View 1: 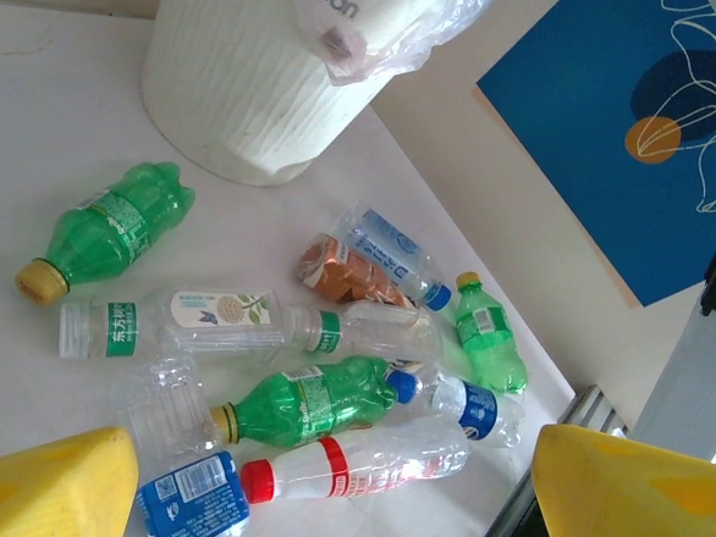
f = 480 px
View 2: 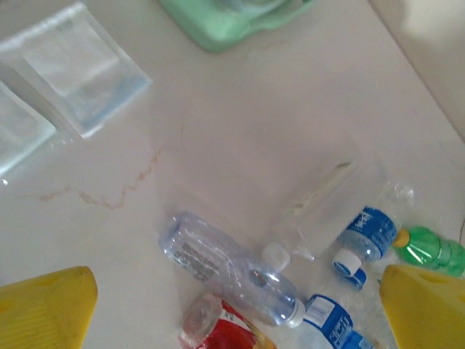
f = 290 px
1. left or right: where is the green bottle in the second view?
right
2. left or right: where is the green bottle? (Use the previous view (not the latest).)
left
